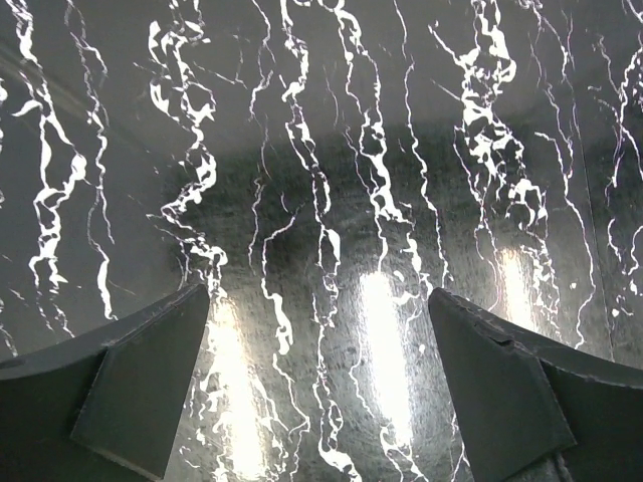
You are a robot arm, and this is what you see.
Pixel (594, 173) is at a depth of three hundred sixty-five millimetres.
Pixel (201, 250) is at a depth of three hundred thirty-four millimetres.
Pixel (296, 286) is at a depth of three hundred forty millimetres.
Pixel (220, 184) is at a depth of three hundred thirty-six millimetres.
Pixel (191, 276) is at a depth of three hundred thirty-three millimetres.
